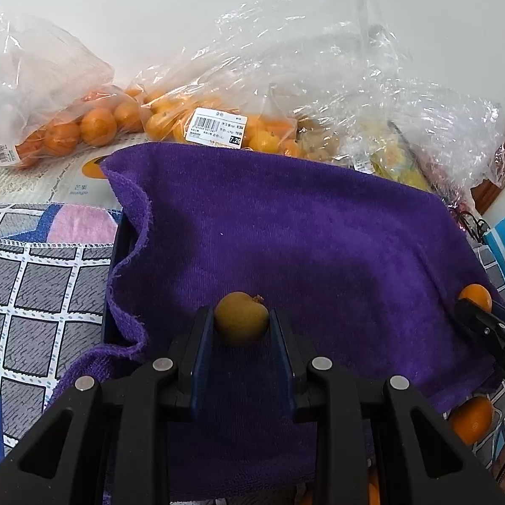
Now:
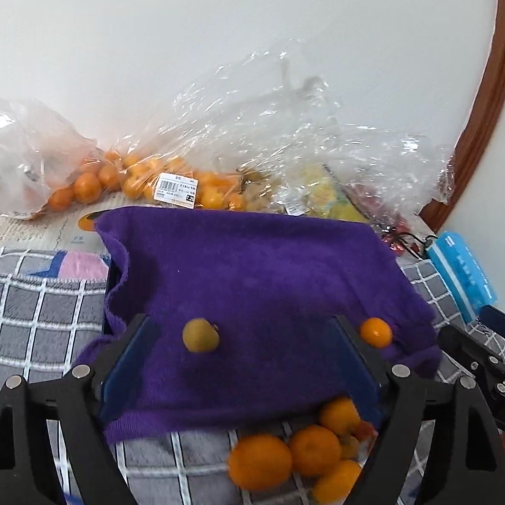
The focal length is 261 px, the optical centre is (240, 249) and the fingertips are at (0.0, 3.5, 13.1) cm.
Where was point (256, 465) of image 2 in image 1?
out of view
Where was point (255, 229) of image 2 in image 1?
[319, 185]
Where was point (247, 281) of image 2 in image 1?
[312, 252]
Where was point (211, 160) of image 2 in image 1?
[260, 99]
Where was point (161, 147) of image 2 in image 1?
[198, 75]
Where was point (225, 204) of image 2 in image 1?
[281, 151]
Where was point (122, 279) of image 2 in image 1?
[138, 245]
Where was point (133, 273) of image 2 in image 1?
[156, 234]
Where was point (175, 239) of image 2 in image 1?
[216, 187]
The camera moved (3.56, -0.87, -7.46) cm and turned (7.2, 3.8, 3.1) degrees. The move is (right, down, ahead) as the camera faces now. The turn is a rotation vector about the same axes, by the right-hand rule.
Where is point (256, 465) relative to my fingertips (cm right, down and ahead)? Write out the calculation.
Match in image 1: out of view, so can't triangulate
Depth by eye ≈ 11.8 cm
Right of the camera ≈ 1.0 cm
Down from the camera ≈ 13.2 cm
From the fingertips = (right, down, depth) − fingertips = (1.0, 13.2, 11.8) − (0.0, 3.5, 13.1) = (1.0, 9.7, -1.3) cm
Would the fingertips close on that exact spot? no
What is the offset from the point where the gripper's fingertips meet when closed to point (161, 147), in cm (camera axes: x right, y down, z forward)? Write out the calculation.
Match in image 1: (198, 75)
Lens distortion: too large to triangulate
Depth by eye ≈ 30.2 cm
Right of the camera ≈ -9.9 cm
Down from the camera ≈ -12.9 cm
From the fingertips = (right, down, depth) − fingertips = (-9.9, -12.9, 30.2) − (0.0, 3.5, 13.1) = (-9.9, -16.4, 17.1) cm
Would the fingertips close on that exact spot? no
